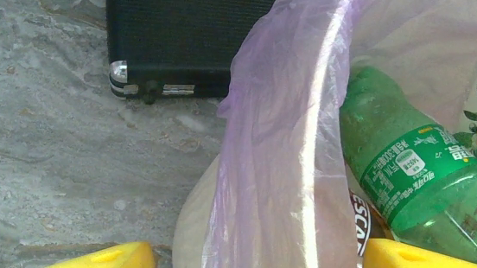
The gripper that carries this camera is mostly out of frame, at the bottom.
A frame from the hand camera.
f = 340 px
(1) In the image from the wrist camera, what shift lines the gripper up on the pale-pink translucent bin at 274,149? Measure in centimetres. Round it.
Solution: 0cm right; 3cm up
